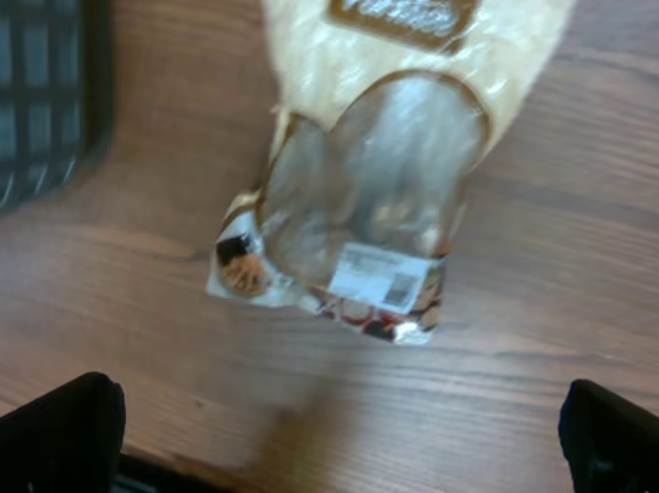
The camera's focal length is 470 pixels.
the on-screen vertical direction for getting the barcode at column 403, row 280 to the snack bag at column 410, row 56 is up
The correct sideways move for the gripper to line up with the snack bag at column 410, row 56 is to the right.
